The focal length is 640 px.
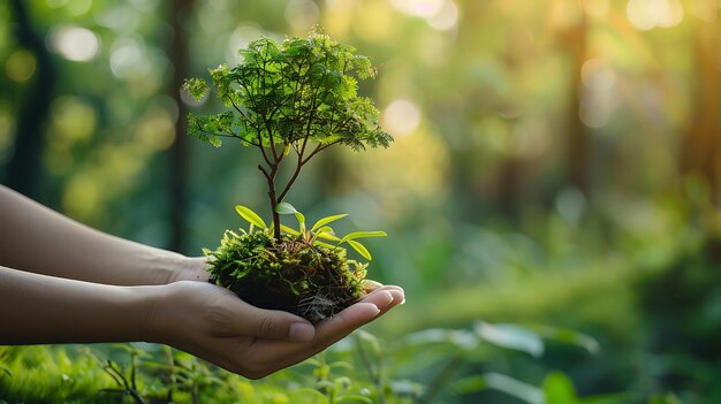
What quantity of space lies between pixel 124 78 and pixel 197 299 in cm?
984

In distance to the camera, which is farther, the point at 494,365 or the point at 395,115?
the point at 395,115

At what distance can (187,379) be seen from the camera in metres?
1.31

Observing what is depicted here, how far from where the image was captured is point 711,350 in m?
4.10

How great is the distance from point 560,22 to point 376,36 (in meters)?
1.96

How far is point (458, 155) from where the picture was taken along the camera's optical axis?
9812mm

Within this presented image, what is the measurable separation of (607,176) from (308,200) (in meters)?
9.66

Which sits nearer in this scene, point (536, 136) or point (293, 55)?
point (293, 55)

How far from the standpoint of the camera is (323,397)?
48.7 inches

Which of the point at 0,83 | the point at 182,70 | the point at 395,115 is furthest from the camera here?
the point at 395,115

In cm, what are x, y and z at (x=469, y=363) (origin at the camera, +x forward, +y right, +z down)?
(369, 63, 94)

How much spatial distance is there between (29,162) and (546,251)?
554 centimetres

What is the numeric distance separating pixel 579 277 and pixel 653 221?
433 cm

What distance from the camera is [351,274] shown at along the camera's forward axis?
1182 millimetres

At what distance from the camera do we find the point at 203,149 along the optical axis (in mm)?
11961

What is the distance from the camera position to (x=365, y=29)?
274 inches

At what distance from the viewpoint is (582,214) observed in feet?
25.0

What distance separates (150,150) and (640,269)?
28.2 ft

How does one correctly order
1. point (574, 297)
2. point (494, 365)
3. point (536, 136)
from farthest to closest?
point (536, 136)
point (574, 297)
point (494, 365)

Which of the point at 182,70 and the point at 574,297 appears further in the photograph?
the point at 182,70

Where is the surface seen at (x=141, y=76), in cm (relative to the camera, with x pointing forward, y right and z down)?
(1069, -369, -211)

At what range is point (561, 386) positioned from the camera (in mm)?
2186

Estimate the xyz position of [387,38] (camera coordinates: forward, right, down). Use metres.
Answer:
(7.25, 0.31, -1.87)
